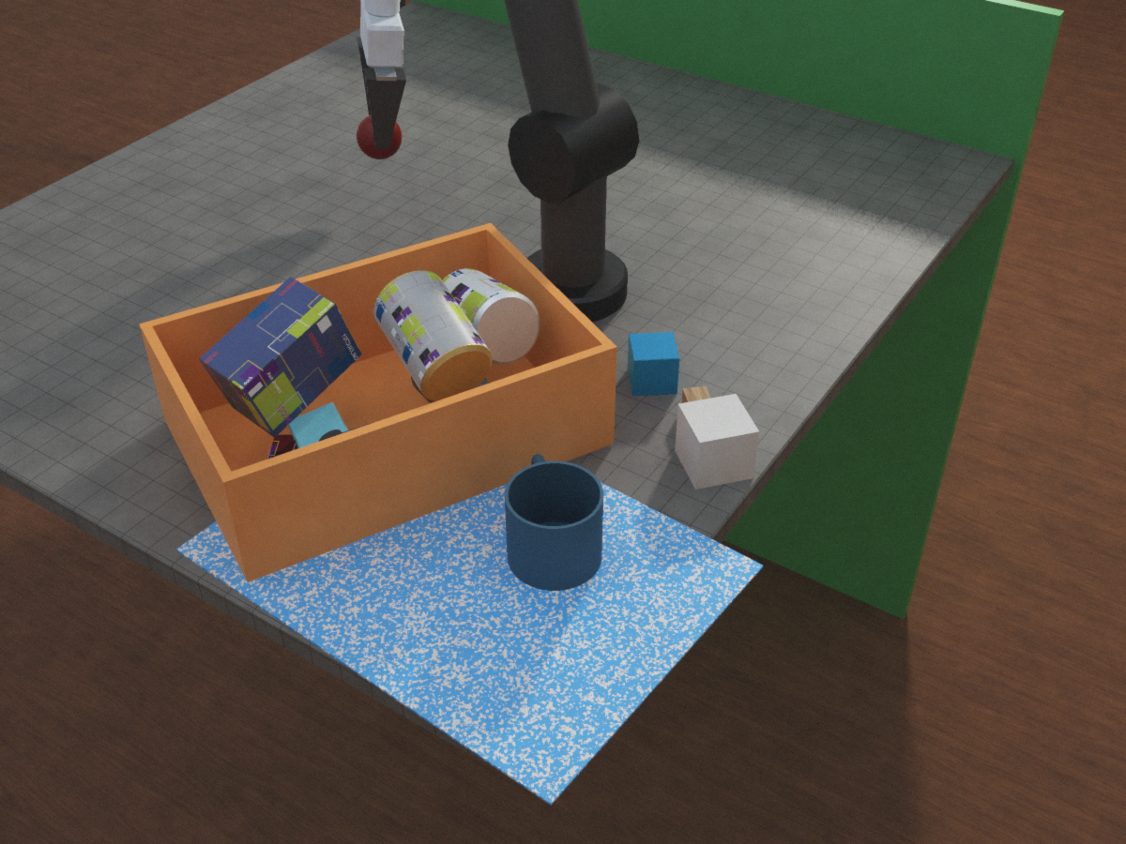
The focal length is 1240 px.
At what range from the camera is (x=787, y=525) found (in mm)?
2342

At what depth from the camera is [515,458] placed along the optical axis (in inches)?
46.66

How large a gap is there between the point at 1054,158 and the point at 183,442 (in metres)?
3.19

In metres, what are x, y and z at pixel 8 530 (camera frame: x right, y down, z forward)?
(-1.109, 0.217, 2.490)

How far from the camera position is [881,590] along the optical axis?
7.536 ft

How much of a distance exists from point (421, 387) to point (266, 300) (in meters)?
0.18

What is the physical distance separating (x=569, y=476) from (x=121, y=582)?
60.83 inches

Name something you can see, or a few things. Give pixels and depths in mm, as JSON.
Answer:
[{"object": "can", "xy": [432, 335], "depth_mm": 1132}, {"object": "cube", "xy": [716, 441], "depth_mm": 1164}]

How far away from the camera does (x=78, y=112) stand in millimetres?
3930

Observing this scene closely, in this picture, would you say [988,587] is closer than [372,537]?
No

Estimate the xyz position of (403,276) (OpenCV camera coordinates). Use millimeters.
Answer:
(-149, -137, 1169)

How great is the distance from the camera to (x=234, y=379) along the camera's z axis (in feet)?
3.69

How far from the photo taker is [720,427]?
3.858 ft

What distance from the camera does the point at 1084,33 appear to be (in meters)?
4.40

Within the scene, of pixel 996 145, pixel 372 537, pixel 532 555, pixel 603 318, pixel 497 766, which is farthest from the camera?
pixel 996 145

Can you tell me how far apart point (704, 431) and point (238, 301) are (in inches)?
18.67

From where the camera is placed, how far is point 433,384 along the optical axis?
3.740 ft

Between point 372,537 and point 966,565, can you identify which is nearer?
point 372,537
